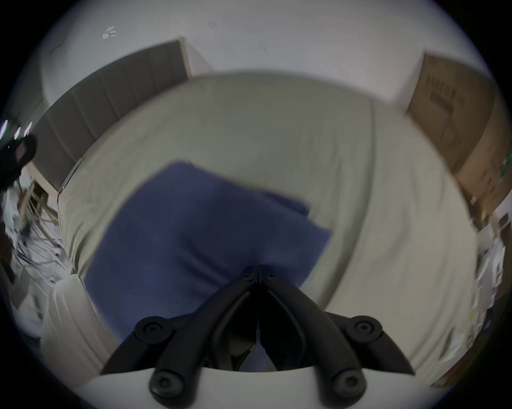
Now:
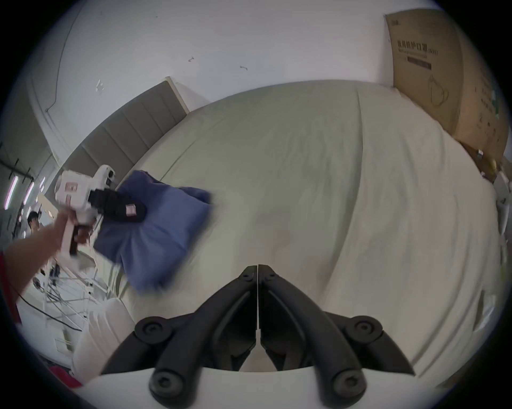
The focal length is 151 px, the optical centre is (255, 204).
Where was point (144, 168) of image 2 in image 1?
[130, 125]
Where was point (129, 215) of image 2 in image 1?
moved
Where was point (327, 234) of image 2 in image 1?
[329, 249]
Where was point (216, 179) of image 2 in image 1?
[206, 152]
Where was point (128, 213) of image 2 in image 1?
moved
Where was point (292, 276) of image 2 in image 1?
hidden
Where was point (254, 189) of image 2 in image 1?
[251, 175]
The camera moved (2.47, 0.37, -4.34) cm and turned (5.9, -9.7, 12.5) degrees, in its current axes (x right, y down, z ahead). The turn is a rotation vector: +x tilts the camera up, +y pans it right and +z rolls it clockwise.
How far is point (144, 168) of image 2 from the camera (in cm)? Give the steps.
Same point in image 1: (130, 125)
Lens distortion: too large to triangulate
Depth ~ 53.7 cm
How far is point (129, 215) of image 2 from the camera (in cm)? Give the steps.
Same point in image 1: it moved, so can't triangulate
Depth ~ 20.8 cm
